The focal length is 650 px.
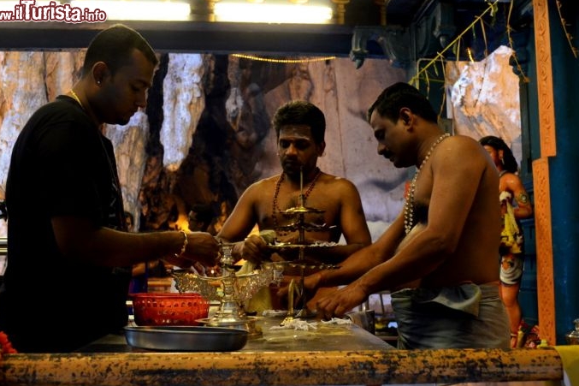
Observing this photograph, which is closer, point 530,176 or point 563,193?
point 563,193

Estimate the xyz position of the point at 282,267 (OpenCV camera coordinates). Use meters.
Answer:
(-0.03, 0.28, 2.40)

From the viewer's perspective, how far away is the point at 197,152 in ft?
57.7

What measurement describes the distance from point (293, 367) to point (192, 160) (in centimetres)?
1654

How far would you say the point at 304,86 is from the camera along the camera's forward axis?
58.4ft

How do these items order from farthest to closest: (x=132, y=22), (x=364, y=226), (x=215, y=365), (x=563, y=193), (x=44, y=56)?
(x=44, y=56) → (x=132, y=22) → (x=563, y=193) → (x=364, y=226) → (x=215, y=365)

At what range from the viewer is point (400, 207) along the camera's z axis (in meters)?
17.2

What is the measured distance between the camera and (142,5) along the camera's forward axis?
23.8ft

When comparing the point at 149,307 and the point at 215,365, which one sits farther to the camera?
the point at 149,307

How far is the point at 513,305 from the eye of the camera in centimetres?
678

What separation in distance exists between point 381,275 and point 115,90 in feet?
3.94

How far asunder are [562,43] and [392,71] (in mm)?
12414

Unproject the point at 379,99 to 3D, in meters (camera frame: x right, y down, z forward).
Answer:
(0.42, -0.43, 3.03)

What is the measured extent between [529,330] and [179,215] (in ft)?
40.5

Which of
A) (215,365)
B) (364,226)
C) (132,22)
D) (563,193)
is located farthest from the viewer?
(132,22)

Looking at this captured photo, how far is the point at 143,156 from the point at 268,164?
3.28 m

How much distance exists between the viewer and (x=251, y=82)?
17.9 meters

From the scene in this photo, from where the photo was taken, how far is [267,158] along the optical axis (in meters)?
17.6

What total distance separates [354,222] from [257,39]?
498 cm

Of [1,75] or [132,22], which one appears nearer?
[132,22]

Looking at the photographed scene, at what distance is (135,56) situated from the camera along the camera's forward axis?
2.27m

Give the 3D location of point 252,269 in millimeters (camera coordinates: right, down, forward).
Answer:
(-149, 307, 2620)

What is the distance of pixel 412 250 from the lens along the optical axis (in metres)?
2.45
